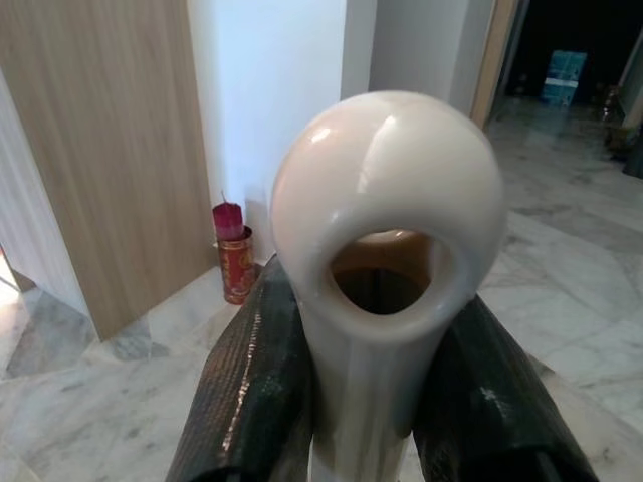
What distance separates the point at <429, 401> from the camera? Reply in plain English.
Close to 7.3 centimetres.
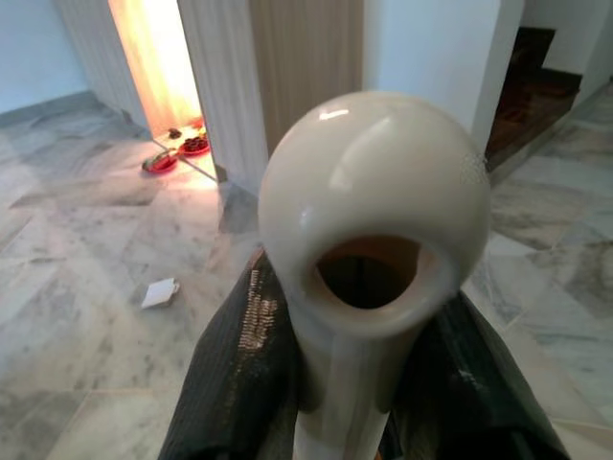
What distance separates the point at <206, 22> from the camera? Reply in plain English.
Close to 116.1 centimetres.
